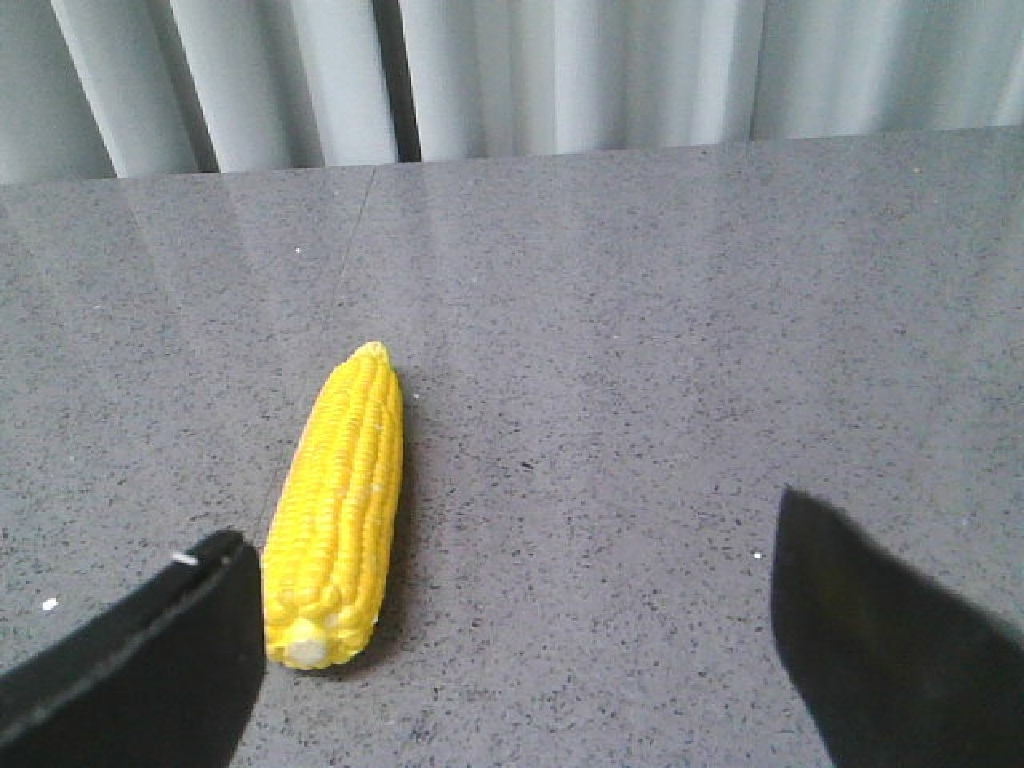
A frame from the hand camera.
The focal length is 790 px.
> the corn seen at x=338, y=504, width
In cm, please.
roughly 4.6 centimeters
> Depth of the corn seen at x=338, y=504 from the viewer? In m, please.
It's roughly 0.303 meters from the lens.
